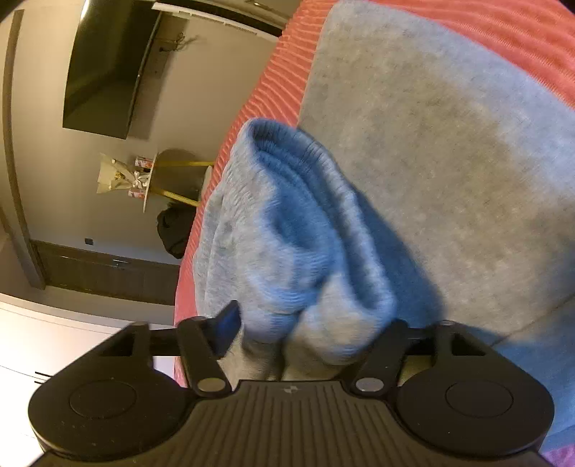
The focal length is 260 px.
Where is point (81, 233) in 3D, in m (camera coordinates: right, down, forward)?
(-2.194, -0.115, 2.219)

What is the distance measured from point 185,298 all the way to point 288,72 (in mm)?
553

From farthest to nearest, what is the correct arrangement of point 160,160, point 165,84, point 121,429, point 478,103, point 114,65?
point 160,160
point 165,84
point 114,65
point 478,103
point 121,429

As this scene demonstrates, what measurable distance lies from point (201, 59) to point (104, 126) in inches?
32.49

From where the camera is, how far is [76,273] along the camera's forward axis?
2.540 m

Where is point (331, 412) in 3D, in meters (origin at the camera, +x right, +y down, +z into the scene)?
(0.009, 0.037, 0.051)

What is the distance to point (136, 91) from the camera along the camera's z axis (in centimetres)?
135.1

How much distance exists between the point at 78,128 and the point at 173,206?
106.1cm

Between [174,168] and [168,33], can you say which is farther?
[174,168]

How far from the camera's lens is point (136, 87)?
1.325 m

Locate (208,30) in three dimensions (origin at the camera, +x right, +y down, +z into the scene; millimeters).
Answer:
(-506, -1324, 1231)

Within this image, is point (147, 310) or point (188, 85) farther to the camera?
point (147, 310)

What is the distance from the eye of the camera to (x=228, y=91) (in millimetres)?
1604

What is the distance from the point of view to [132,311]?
2.952 metres

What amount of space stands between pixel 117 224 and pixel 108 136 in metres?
0.990

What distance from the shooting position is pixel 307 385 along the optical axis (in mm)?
60

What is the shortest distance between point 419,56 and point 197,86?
6.048ft

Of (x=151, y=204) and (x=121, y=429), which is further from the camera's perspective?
(x=151, y=204)

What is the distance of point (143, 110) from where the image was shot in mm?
1545

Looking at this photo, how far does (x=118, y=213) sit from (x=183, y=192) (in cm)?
73.3

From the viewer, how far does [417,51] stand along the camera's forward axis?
0.382 ft

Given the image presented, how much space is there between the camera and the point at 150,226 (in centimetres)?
241.3

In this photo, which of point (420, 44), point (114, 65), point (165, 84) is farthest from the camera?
point (165, 84)
